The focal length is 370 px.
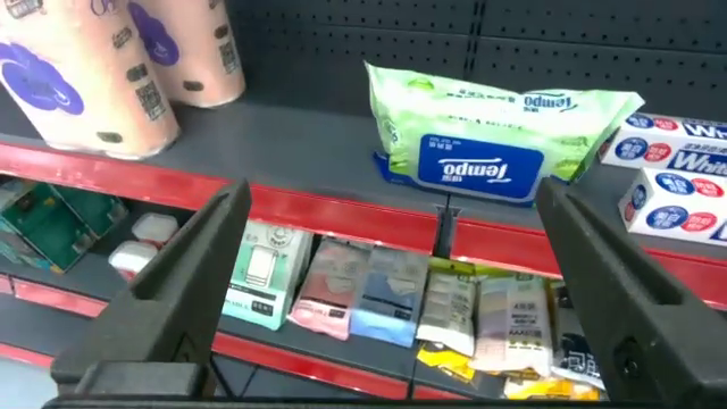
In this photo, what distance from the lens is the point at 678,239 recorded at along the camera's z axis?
0.980 feet

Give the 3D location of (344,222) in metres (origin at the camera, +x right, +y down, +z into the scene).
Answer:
(-0.011, 0.017, 0.361)

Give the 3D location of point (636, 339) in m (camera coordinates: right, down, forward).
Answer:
(0.057, 0.027, 0.075)

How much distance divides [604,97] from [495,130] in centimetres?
7.8

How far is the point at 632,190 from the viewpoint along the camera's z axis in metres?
0.31

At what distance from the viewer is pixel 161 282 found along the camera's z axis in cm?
8.4

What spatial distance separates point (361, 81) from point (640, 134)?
0.33 meters

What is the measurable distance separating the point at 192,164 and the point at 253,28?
0.28 meters

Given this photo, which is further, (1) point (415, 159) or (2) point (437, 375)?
(2) point (437, 375)

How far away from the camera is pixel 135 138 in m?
0.39

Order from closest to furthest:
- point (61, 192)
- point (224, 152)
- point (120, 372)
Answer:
point (120, 372) → point (224, 152) → point (61, 192)

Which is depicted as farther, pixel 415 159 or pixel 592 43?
pixel 592 43

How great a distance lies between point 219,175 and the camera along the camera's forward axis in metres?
0.38

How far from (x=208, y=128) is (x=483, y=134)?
317 millimetres

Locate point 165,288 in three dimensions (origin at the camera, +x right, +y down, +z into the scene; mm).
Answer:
(-42, 18, 83)

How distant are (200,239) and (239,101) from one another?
43.2cm

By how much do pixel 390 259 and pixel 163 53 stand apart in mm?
511

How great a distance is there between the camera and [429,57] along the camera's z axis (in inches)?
21.10

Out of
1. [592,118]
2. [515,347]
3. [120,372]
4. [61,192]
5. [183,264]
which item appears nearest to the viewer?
[120,372]

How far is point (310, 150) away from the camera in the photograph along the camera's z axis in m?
0.41

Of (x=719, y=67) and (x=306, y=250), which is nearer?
(x=719, y=67)

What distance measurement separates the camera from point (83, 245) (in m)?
0.83

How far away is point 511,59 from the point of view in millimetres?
503
